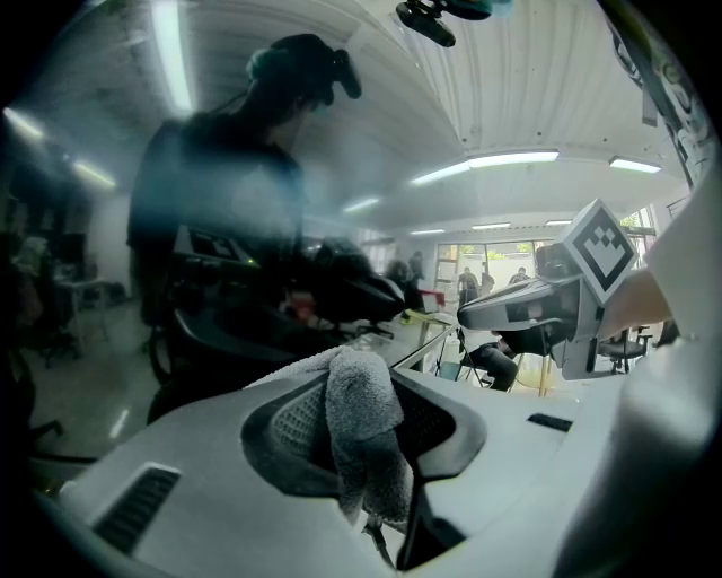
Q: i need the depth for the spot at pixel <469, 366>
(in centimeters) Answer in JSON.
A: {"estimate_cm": 150.7}
